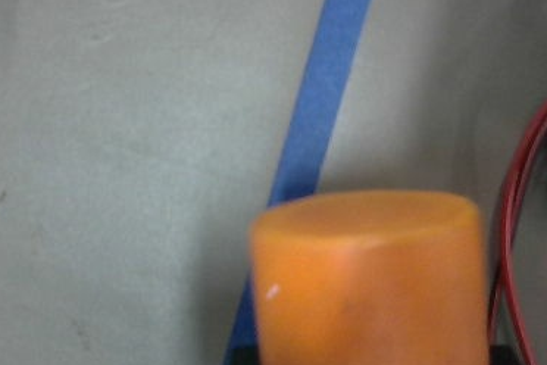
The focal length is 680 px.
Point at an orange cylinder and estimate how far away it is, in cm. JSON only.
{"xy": [369, 287], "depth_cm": 11.3}
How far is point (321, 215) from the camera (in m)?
0.132
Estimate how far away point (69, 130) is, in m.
0.159
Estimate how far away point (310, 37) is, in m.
0.156
